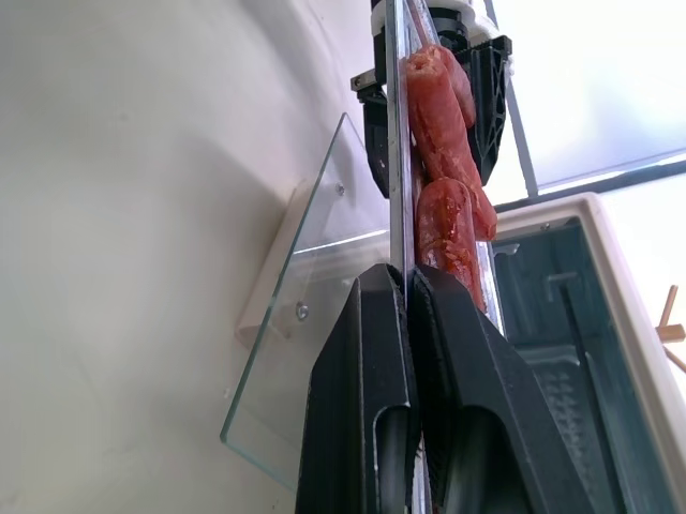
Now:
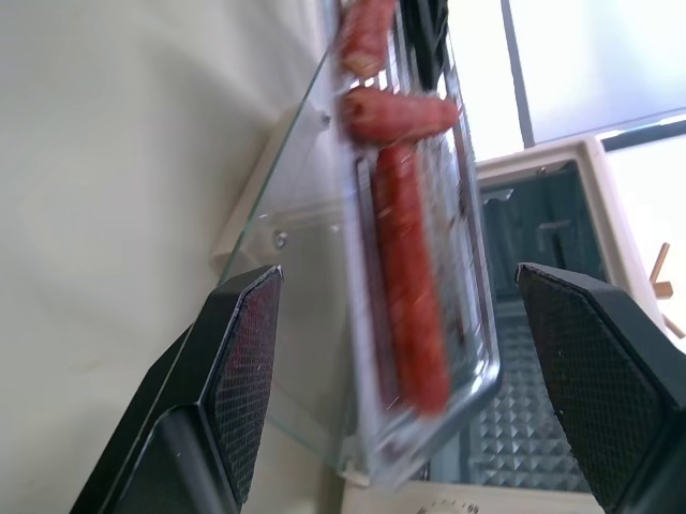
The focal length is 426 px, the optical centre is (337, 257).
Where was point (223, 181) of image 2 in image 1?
[246, 255]
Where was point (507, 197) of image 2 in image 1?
[514, 251]
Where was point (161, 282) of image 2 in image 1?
[193, 359]
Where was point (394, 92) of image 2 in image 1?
moved
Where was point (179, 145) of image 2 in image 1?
[207, 226]
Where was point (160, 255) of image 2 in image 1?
[192, 333]
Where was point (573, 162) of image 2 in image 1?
[576, 218]
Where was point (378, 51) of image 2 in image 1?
moved
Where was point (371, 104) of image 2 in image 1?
moved
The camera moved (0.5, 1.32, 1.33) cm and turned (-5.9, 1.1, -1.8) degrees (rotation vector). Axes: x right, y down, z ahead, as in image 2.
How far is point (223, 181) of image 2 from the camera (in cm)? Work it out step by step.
Same point in image 1: (246, 255)
Lens distortion: small
With the camera's turn undone = (246, 255) rotated by (5.9, -1.1, 1.8) degrees = (238, 208)
Disparity in y = 208 - 181 = 27 px
Pixels from centre = 208 - 257 = -49 px
Depth = (focal length · move down - pixels from centre · move ahead) / disparity = (426 · 1.32 - (-49) · 1.33) / 27 = (562.32 - (-65.17)) / 27 = 627.49 / 27 = 23.2 cm
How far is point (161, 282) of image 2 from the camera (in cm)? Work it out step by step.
Same point in image 1: (193, 359)
Lens distortion: small
With the camera's turn undone = (193, 359) rotated by (5.9, -1.1, 1.8) degrees = (184, 309)
Disparity in y = 309 - 282 = 27 px
Pixels from centre = 309 - 257 = 52 px
Depth = (focal length · move down - pixels from centre · move ahead) / disparity = (426 · 1.32 - 52 · 1.33) / 27 = (562.32 - 69.16) / 27 = 493.16 / 27 = 18.3 cm
